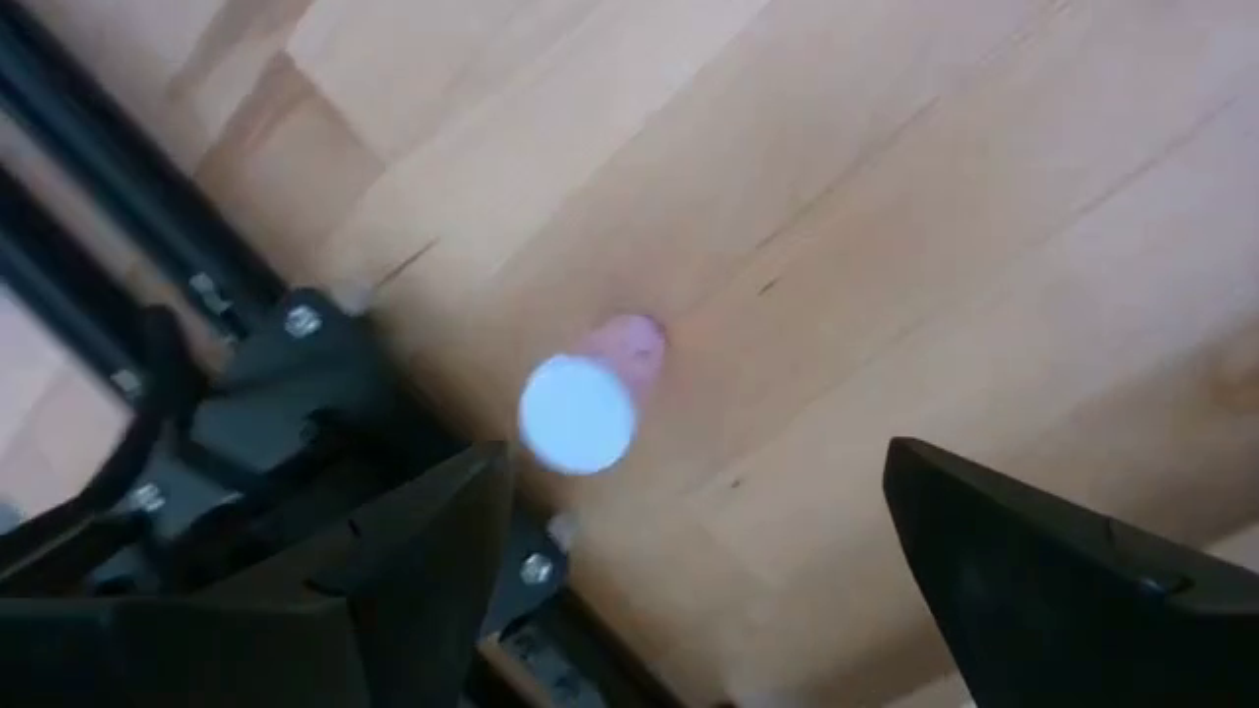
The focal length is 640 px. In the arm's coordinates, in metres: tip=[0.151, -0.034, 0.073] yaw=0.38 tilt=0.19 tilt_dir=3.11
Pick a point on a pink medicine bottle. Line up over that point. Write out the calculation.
Pink medicine bottle: pixel (581, 410)
Spot straight below the gripper: (720, 342)
Error right in the picture ≈ -0.027 m
Error up in the picture ≈ -0.001 m
Picture right, in the arm's axes = (cos(yaw), sin(yaw)) = (cos(0.38), sin(0.38)) = (0.929, 0.371)
Picture up, in the arm's axes = (-sin(yaw), cos(yaw)) = (-0.371, 0.929)
Move = error right · picture right + error up · picture up = -0.027 · (0.929, 0.371) + (-0.001) · (-0.371, 0.929) = (-0.025, -0.011) m
Goal = tip + move = (0.151, -0.034) + (-0.025, -0.011) = (0.126, -0.045) m
Length of the move = √((-0.025)² + (-0.011)²) = 0.027 m
Lined up before moving (within 0.02 m)? 0.027 ≥ 0.02, so no
